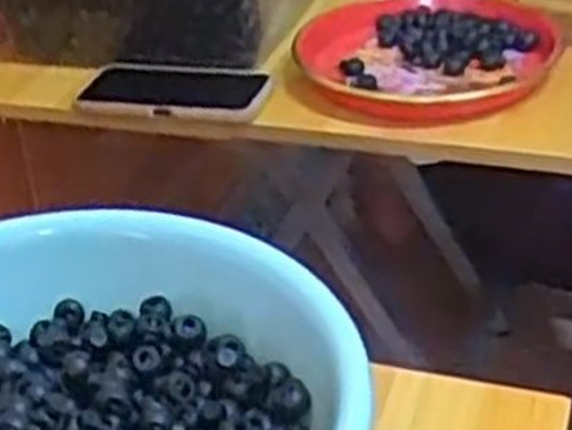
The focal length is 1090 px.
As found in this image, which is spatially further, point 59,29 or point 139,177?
point 139,177

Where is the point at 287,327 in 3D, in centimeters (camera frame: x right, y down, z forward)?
(0.0, 5.9, 56.9)

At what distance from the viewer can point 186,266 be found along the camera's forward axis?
59.8 cm

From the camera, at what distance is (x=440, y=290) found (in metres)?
1.369

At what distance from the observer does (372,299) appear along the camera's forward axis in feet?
3.853

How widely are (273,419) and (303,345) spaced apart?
0.166ft

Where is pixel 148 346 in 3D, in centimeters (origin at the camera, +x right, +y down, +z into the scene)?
(-7.3, 6.9, 56.8)

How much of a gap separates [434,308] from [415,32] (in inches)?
20.11

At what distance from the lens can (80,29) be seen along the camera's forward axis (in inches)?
37.71

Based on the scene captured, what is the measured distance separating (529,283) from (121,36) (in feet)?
2.057

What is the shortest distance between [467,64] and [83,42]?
1.098ft

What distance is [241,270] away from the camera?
584 mm

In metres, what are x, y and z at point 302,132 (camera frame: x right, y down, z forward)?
(0.013, -0.065, 0.877)

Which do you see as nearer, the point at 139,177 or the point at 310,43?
the point at 310,43

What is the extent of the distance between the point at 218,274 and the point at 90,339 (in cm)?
7.8

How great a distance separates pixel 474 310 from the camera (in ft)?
4.478

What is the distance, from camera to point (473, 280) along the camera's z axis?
1.339 m

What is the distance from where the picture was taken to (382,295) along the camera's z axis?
3.946 ft

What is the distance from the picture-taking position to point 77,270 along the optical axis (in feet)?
1.999

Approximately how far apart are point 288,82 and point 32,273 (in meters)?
0.362
